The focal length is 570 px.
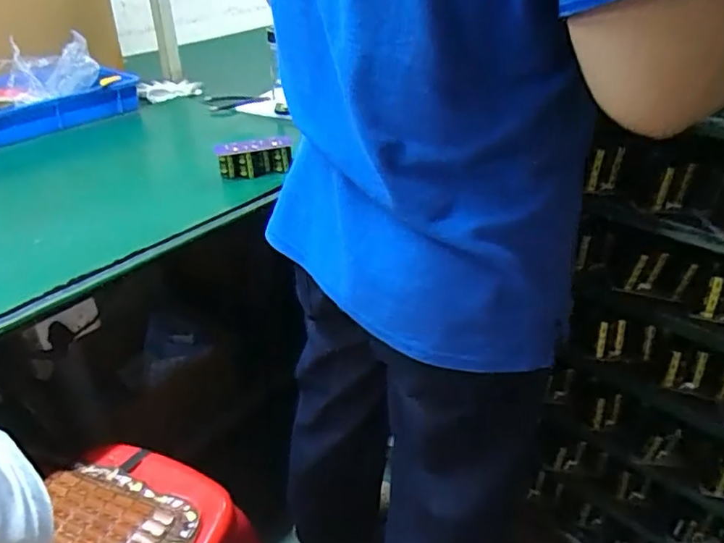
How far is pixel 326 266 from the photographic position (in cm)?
62.8

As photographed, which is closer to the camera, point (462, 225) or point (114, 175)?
point (462, 225)

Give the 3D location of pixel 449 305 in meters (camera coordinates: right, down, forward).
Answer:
(0.082, 0.032, 0.543)

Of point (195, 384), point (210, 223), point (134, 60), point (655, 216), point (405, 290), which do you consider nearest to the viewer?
point (405, 290)

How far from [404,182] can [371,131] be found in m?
0.052

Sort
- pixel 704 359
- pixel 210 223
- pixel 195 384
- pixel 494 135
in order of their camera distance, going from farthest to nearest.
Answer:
pixel 195 384
pixel 210 223
pixel 704 359
pixel 494 135

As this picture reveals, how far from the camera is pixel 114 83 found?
1.419 m

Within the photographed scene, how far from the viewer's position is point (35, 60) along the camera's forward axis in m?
1.395

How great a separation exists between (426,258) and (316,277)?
0.541ft

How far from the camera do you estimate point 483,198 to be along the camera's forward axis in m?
0.491

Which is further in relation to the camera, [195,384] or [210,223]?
[195,384]

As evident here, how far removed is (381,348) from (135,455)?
45.3 cm

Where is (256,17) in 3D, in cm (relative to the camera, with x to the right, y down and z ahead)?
(-40.4, -97.3, 218.6)

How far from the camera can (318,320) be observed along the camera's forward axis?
0.726 meters

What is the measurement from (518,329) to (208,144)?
1133 millimetres

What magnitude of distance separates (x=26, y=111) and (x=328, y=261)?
1.064 m

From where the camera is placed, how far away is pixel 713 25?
36.7 centimetres

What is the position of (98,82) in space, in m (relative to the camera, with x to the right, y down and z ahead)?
(-0.638, -0.457, 1.373)

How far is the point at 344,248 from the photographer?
23.30 inches

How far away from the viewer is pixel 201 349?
134.6 cm

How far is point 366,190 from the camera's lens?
531 mm

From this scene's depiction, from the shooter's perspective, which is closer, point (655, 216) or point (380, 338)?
point (380, 338)

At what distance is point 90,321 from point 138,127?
0.724 metres
